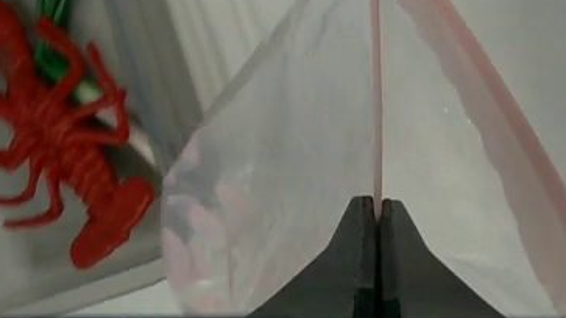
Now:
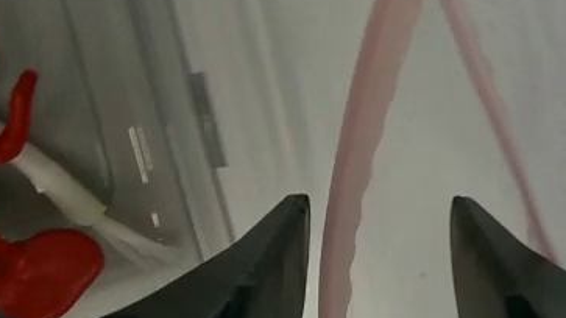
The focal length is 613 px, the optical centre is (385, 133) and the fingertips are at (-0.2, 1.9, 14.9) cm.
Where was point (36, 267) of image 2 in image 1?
[123, 198]
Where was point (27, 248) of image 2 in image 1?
[119, 188]
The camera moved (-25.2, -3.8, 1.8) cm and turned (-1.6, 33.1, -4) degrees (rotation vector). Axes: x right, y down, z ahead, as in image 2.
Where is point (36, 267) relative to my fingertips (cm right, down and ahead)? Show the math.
In image 1: (123, 198)
Lens distortion: small
Corrected for the turn = (123, 198) rotated by (1.6, -33.1, 4) degrees = (-537, 168)
Disparity in x = -537 - 36 = -573 px
Pixels from centre = -537 - 385 = -922 px
Depth = (focal length * move right - pixels from centre * move ahead) / disparity = (613 * (-25.2) - (-922) * 1.8) / (-573) = (-15447.6 - (-1659.6)) / (-573) = -13788 / (-573) = 24.1 cm
Right of the camera: about -13.9 cm
Down from the camera: about 5.3 cm
From the fingertips = (right, down, depth) - fingertips = (-13.9, 5.3, 24.1) - (-0.2, 1.9, 14.9) = (-13.7, 3.4, 9.2) cm
Would closing now pinch that exact spot? no
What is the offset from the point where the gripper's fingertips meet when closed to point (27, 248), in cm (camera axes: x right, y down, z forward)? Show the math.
In image 1: (119, 188)
Lens distortion: small
Corrected for the turn = (119, 188) rotated by (1.6, -33.1, 4) degrees = (-547, 152)
Disparity in x = -547 - 27 = -574 px
Pixels from centre = -547 - 385 = -932 px
Depth = (focal length * move right - pixels from centre * move ahead) / disparity = (613 * (-25.2) - (-932) * 1.8) / (-574) = (-15447.6 - (-1677.6)) / (-574) = -13770 / (-574) = 24.0 cm
Right of the camera: about -14.2 cm
Down from the camera: about 4.6 cm
From the fingertips = (right, down, depth) - fingertips = (-14.2, 4.6, 24.0) - (-0.2, 1.9, 14.9) = (-14.0, 2.7, 9.1) cm
Would closing now pinch that exact spot? no
